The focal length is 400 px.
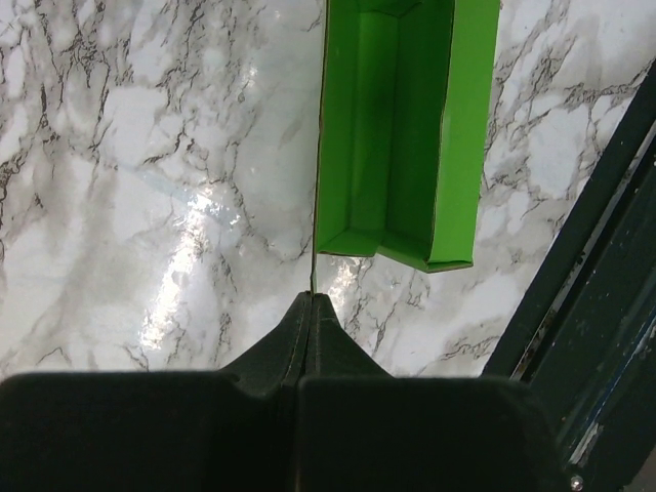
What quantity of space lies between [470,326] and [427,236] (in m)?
0.116

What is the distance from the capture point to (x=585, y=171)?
25.5 centimetres

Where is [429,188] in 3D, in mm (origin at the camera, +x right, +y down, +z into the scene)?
(45, -29, 182)

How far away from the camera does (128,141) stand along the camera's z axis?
0.695 ft

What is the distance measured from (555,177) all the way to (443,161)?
0.134 metres

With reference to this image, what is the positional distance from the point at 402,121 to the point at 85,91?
0.165 meters

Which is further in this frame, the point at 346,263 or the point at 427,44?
the point at 346,263

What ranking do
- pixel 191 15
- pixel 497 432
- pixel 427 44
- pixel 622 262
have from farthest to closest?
pixel 622 262
pixel 191 15
pixel 427 44
pixel 497 432

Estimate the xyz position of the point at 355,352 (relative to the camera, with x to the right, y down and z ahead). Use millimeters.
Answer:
(5, 23, 90)

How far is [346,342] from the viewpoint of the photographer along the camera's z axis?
9.5 centimetres

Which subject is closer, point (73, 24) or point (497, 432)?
point (497, 432)

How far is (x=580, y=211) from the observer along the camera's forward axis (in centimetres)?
26.4

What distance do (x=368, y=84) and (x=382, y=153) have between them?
38 mm

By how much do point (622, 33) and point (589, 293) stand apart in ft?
0.541

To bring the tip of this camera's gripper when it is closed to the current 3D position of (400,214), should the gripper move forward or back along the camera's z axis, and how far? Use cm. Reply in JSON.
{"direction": "forward", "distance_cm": 6.8}

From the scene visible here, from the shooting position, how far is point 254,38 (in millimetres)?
211

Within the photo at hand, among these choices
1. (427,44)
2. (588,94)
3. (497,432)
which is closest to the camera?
(497,432)

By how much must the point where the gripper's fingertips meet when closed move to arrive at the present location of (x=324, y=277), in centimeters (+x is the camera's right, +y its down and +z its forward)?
(0.3, -0.3, 9.3)

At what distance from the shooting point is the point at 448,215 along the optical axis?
16.2 centimetres

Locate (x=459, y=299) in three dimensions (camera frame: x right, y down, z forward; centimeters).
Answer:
(8.3, 3.2, 25.9)

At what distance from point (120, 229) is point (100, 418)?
0.214 meters

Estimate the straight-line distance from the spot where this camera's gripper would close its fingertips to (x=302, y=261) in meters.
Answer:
0.091

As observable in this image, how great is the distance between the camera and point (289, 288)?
0.790 ft

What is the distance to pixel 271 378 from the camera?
72 millimetres

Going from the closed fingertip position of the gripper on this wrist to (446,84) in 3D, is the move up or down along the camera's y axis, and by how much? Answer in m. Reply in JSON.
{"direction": "up", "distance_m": 0.086}

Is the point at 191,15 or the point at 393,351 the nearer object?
the point at 191,15

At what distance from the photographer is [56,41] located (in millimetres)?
198
